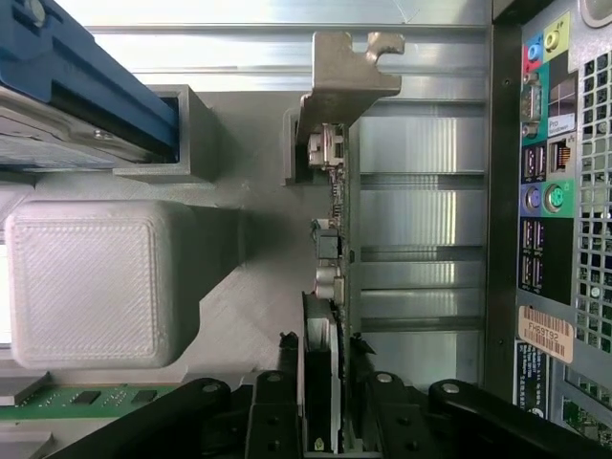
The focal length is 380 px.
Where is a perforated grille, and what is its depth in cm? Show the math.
Pixel: (594, 287)
Opposite edges: (593, 60), (593, 346)
Span in the image = 346 - 60 = 286 px
Real span ≈ 11.0 cm
Depth = focal length × real span / span in the image = 380 × 11.0 / 286 = 14.6 cm
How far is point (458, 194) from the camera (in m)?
0.21
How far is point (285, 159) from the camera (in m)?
0.16
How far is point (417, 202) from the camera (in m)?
0.21
